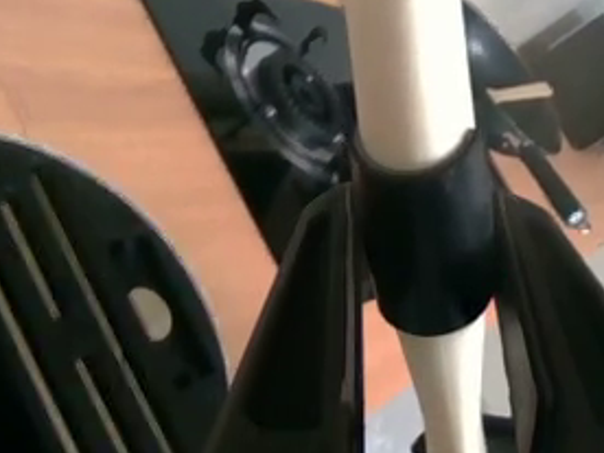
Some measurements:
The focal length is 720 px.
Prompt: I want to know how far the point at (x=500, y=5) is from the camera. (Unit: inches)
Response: about 57.6 in

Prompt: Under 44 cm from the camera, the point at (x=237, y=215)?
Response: no

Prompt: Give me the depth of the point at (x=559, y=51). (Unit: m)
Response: about 1.661 m

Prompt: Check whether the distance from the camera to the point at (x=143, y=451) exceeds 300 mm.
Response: no

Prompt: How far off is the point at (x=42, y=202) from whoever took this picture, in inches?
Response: about 9.2 in

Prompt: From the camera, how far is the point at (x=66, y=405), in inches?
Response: about 8.0 in

